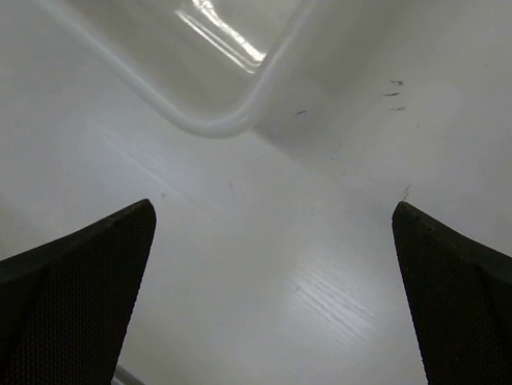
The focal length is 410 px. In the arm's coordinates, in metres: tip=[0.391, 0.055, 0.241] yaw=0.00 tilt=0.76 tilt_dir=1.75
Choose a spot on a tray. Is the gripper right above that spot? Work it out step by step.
Tray: at (204, 15)
Spot straight below the gripper: (324, 147)
Error right in the image ≈ -0.108 m
Error up in the image ≈ 0.117 m
Image right, in the arm's axes = (cos(yaw), sin(yaw)) = (cos(0.00), sin(0.00)) = (1.000, 0.000)
Image up, in the arm's axes = (-sin(yaw), cos(yaw)) = (0.000, 1.000)
Move = error right × image right + error up × image up = -0.108 × (1.000, 0.000) + 0.117 × (0.000, 1.000) = (-0.108, 0.117) m
Goal = tip + move = (0.391, 0.055) + (-0.108, 0.117) = (0.283, 0.172) m
Distance to move = √((-0.108)² + 0.117²) = 0.159 m
Lined up (within 0.02 m)? 0.159 ≥ 0.02, so no
